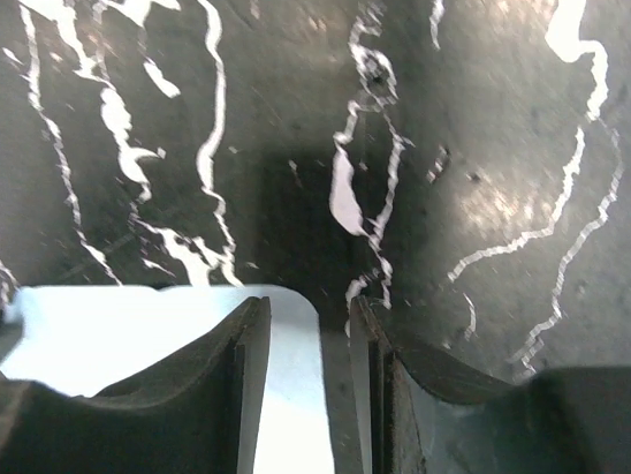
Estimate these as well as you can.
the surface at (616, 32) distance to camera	11 cm.
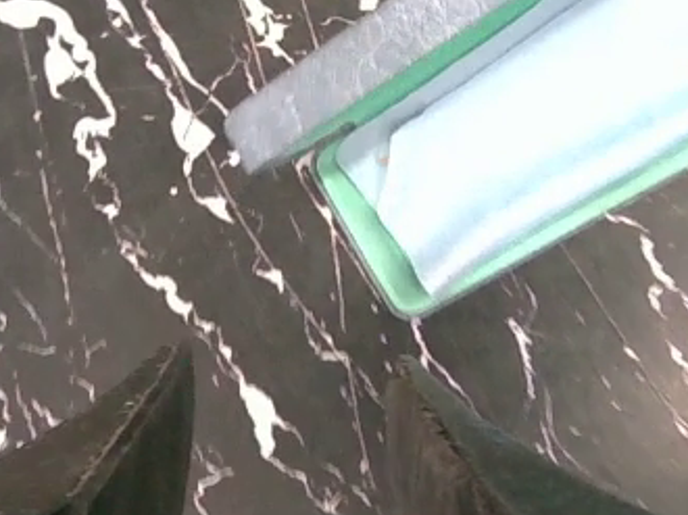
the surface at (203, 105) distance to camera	30 cm.
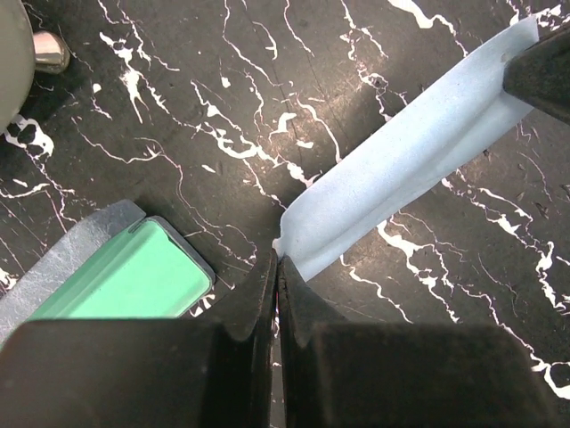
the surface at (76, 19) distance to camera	23 cm.
